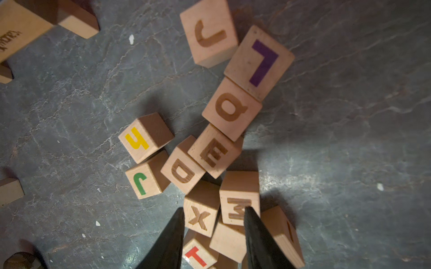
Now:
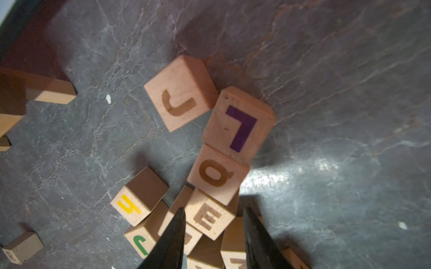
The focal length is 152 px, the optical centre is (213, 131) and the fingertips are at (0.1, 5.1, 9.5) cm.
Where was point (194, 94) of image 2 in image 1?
[226, 27]
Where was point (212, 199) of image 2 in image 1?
[222, 134]
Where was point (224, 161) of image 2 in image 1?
[240, 96]
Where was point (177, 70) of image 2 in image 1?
[214, 1]
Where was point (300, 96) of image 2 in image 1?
[312, 56]
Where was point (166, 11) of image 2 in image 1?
out of view
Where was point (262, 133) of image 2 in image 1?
[280, 68]
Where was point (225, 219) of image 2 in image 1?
[231, 155]
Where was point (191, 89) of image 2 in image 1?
[225, 21]
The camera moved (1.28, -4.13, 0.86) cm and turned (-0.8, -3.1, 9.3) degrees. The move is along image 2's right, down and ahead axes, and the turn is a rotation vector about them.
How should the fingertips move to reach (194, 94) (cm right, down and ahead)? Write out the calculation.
Match in image 1: (226, 27)
Lens distortion: small
Without the rotation = (226, 27) rotated by (0.8, 3.1, -9.3) degrees = (217, 22)
Disparity in y = 22 - 94 = -72 px
Pixels from centre = 22 - 131 = -109 px
Depth = (focal length · move down - pixels from centre · move ahead) / disparity = (152 · (-4.13) - (-109) · 0.86) / (-72) = (-627.76 - (-93.74)) / (-72) = -534.02 / (-72) = 7.4 cm
Right of the camera = (x - centre x) · depth / focal length = (194 - 213) · 7.4 / 152 = -0.9 cm
Down from the camera = (y - centre y) · depth / focal length = (94 - 131) · 7.4 / 152 = -1.8 cm
From the fingertips = (right, down, depth) - fingertips = (-0.9, -1.8, 7.4) - (0.1, 5.1, 9.5) = (-1.0, -6.9, -2.1) cm
Is that point where the fingertips would close? no
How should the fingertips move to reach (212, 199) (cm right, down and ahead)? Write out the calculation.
Match in image 1: (222, 134)
Lens distortion: small
Without the rotation = (222, 134) rotated by (0.8, 3.1, -9.3) degrees = (230, 130)
Disparity in y = 130 - 199 = -69 px
Pixels from centre = 130 - 131 = -1 px
Depth = (focal length · move down - pixels from centre · move ahead) / disparity = (152 · (-4.13) - (-1) · 0.86) / (-69) = (-627.76 - (-0.86)) / (-69) = -626.9 / (-69) = 9.1 cm
Right of the camera ≈ -0.1 cm
Down from the camera ≈ 3.8 cm
From the fingertips = (right, down, depth) - fingertips = (-0.1, 3.8, 9.1) - (0.1, 5.1, 9.5) = (-0.2, -1.3, -0.4) cm
Is that point where the fingertips would close? maybe
